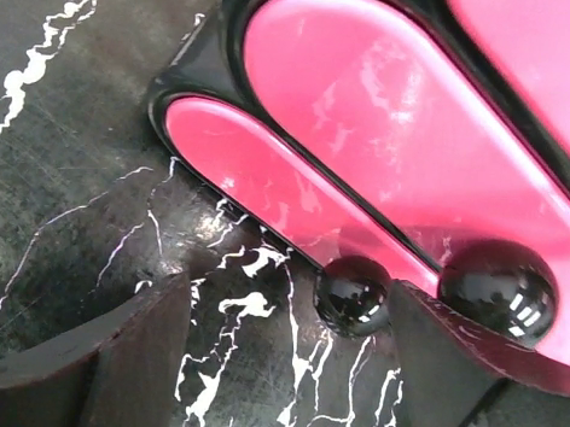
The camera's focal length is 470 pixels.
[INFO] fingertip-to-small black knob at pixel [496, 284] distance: 62 millimeters.
